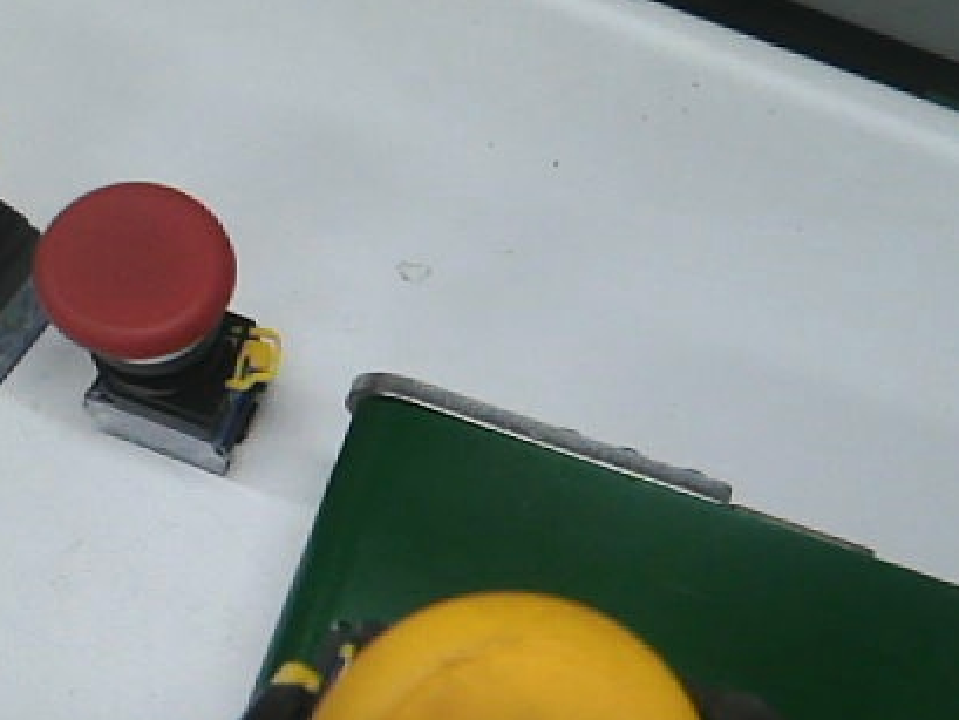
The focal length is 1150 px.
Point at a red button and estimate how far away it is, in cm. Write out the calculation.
Location: (137, 266)
Edges: (36, 272), (235, 272)
Size in pixels = 235 - 36 = 199 px
Real size ≈ 3.8 cm
Distance = focal length · real size / size in pixels = 1150 · 3.8 / 199 = 22.0 cm
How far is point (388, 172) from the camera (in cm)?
32.9
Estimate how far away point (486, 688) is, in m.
0.102
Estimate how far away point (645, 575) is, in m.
0.230
